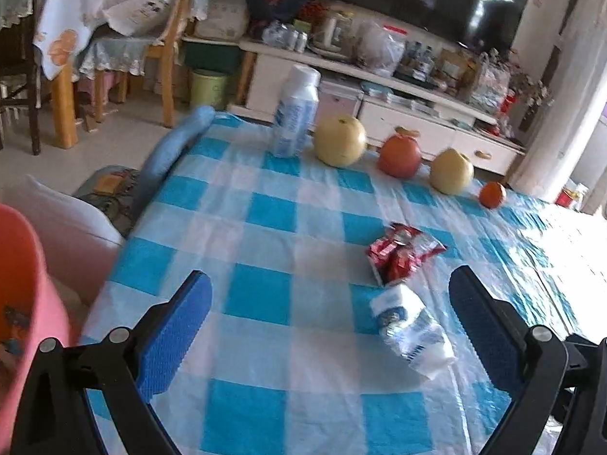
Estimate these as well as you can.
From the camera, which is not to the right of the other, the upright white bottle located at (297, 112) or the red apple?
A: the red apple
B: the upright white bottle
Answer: B
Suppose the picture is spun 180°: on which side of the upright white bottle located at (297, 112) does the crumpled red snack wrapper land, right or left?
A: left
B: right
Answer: A
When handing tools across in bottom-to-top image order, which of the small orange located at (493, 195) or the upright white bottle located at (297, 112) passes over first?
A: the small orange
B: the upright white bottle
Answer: A
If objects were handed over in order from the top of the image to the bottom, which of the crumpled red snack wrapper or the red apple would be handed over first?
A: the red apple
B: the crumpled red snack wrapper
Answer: A
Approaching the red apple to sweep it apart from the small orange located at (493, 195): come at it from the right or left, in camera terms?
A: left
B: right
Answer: B
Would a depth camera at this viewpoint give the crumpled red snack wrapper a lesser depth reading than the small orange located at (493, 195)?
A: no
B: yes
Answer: B
